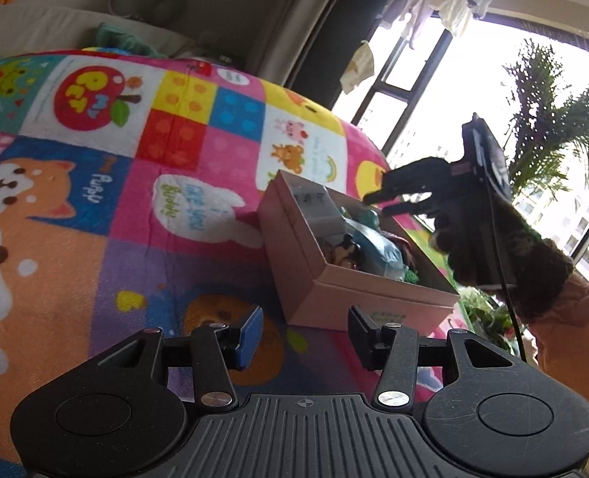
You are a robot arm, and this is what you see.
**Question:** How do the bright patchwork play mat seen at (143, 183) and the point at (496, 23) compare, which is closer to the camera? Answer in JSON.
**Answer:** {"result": "bright patchwork play mat seen at (143, 183)"}

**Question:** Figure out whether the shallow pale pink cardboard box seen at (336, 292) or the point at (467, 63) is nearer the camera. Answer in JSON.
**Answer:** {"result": "shallow pale pink cardboard box seen at (336, 292)"}

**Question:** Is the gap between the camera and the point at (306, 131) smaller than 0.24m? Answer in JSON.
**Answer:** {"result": false}

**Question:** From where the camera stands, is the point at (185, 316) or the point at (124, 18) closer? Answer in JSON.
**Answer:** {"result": "point at (185, 316)"}

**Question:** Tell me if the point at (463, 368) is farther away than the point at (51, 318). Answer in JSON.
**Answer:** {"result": false}

